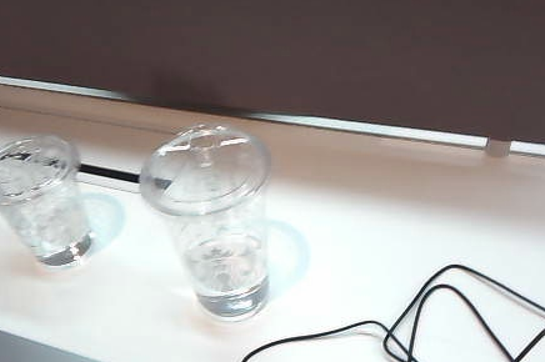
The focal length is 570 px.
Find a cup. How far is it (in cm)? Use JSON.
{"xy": [204, 180], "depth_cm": 40.3}
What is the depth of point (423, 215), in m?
0.54
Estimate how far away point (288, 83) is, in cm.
61.2
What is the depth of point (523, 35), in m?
0.47
